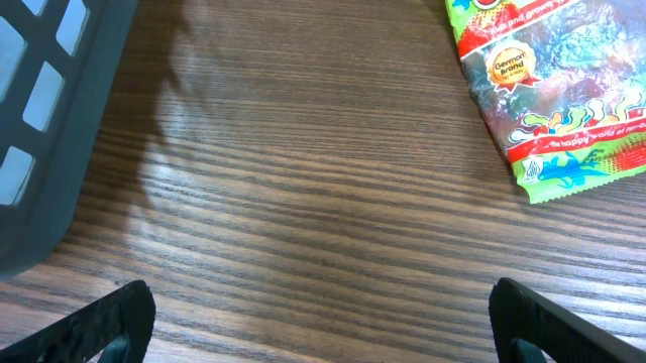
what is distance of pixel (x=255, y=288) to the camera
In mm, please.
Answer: 162 millimeters
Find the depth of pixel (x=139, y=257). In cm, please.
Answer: 16.4 centimeters
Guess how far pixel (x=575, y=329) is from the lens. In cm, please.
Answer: 6.6 centimeters
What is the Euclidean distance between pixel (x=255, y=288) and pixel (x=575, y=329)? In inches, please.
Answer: 5.1 inches
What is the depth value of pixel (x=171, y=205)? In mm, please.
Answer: 172 millimeters
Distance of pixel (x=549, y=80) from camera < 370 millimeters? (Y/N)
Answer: Y
